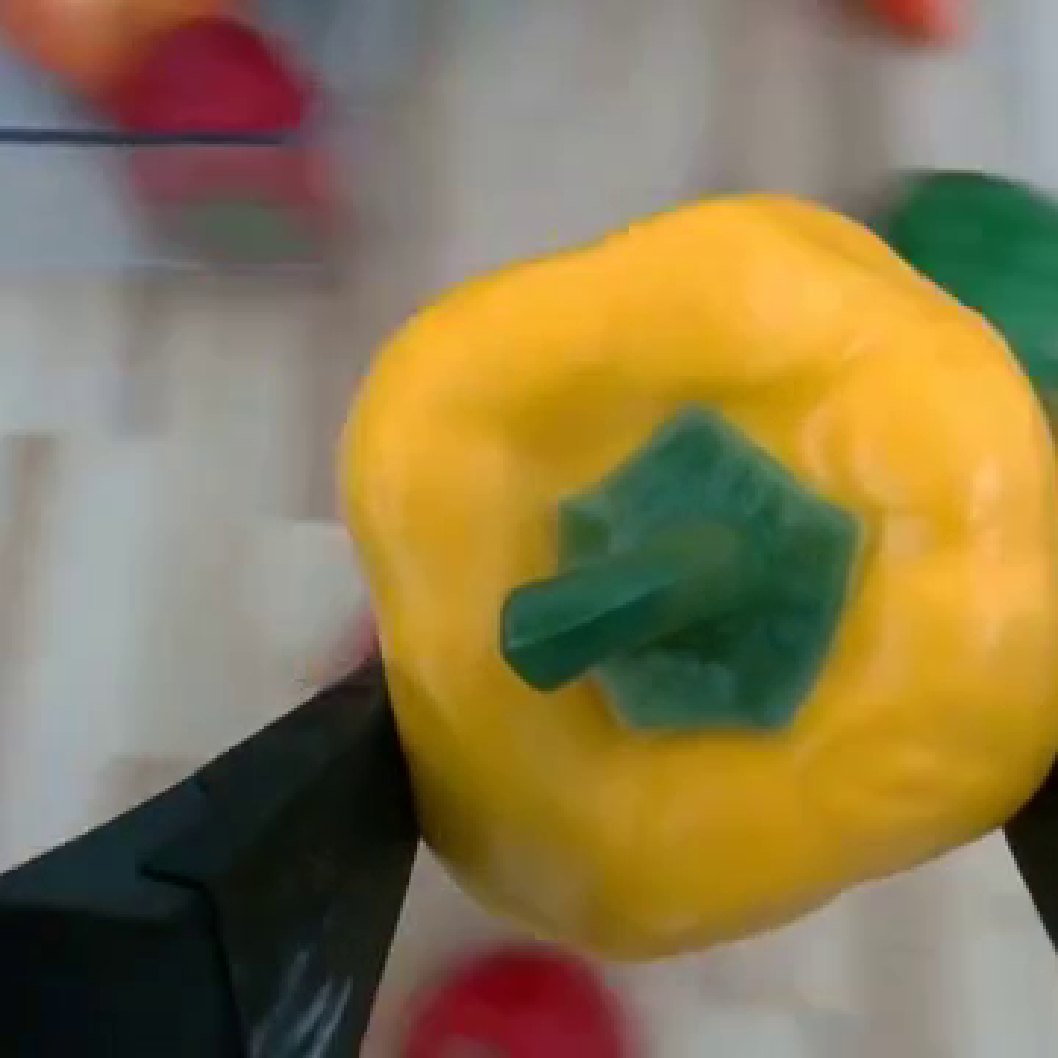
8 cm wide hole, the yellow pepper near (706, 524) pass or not Yes
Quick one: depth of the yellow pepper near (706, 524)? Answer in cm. Approximately 7.8 cm
